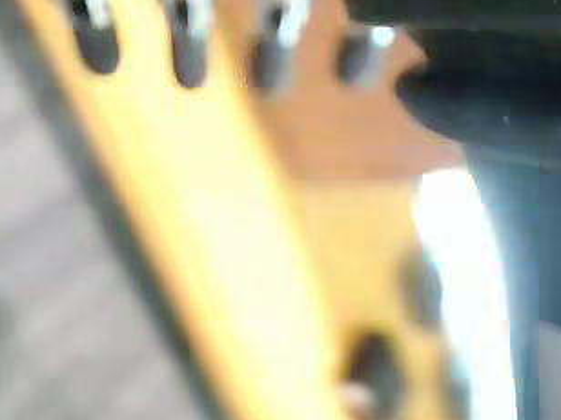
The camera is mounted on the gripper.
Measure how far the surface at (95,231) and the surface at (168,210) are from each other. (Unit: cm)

22.2 centimetres

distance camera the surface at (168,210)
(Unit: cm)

50.6 centimetres

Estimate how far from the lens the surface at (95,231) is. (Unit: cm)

68.2 centimetres

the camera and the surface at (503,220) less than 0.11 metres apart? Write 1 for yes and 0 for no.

1

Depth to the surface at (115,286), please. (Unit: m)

0.712 metres

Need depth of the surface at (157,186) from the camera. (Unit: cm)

49.5 centimetres

